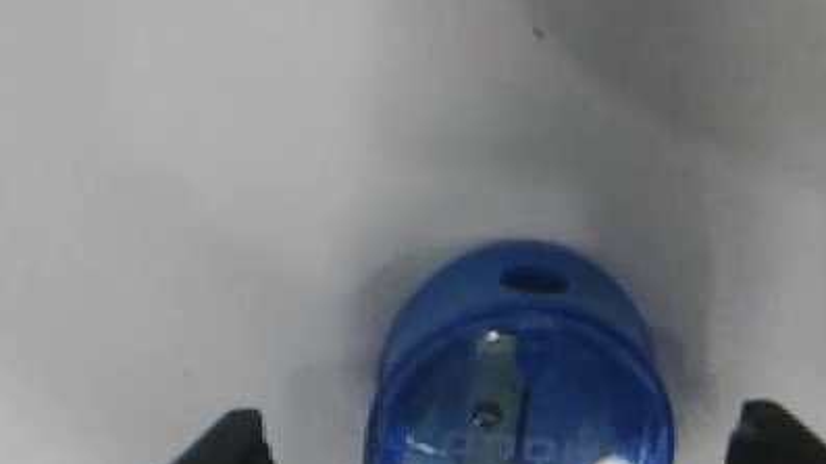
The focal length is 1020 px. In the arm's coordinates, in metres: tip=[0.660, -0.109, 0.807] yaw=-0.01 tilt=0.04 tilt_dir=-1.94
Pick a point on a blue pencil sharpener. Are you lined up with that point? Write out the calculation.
Blue pencil sharpener: at (521, 437)
Spot straight below the gripper: (493, 435)
Gap right in the image: about 0.003 m
Gap up in the image: about 0.001 m
Image right, in the arm's axes = (cos(yaw), sin(yaw)) = (cos(-0.01), sin(-0.01)) = (1.000, -0.010)
Image up, in the arm's axes = (-sin(yaw), cos(yaw)) = (0.010, 1.000)
Move = gap right * image right + gap up * image up = 0.003 * (1.000, -0.010) + 0.001 * (0.010, 1.000) = (0.003, 0.001) m
Target = tip + move = (0.660, -0.109) + (0.003, 0.001) = (0.663, -0.108) m
Length of the move = sqrt(0.003^2 + 0.001^2) = 0.003 m
Lined up (within 0.02 m)? 0.003 < 0.02, so yes
